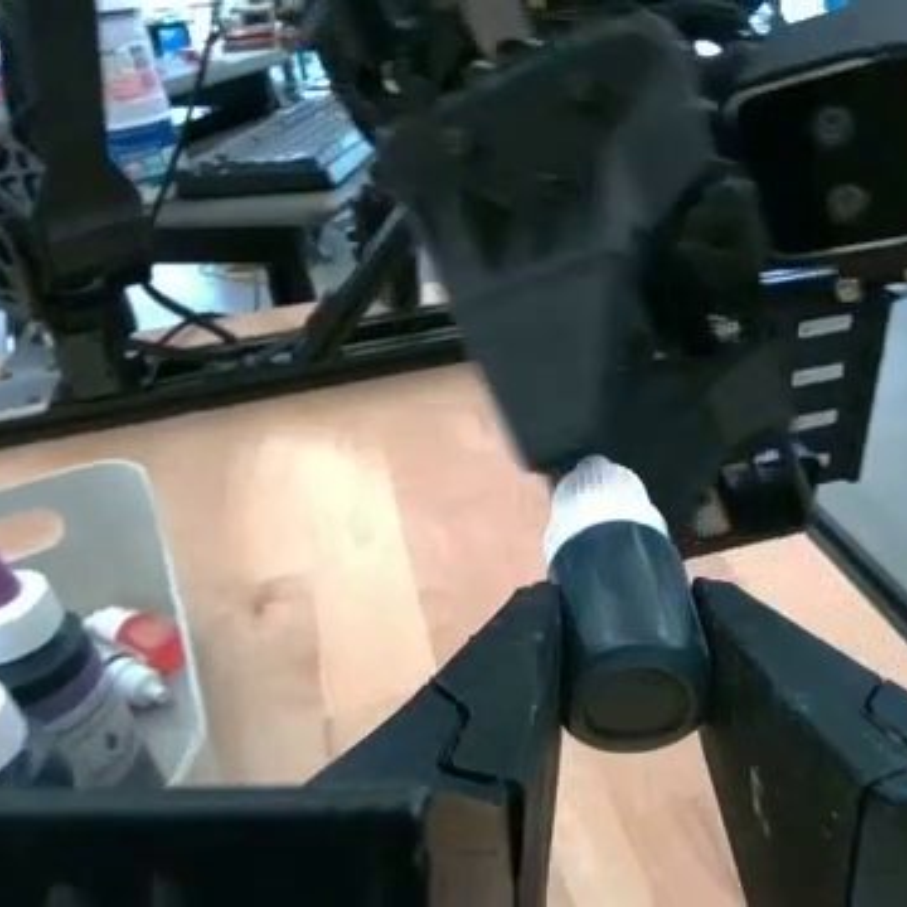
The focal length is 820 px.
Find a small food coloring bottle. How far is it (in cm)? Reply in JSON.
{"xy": [631, 643], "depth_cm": 9.2}
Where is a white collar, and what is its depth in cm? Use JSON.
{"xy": [605, 512], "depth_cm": 11.1}
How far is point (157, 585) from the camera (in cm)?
36.1
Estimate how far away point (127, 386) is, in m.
0.552
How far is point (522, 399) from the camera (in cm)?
12.6
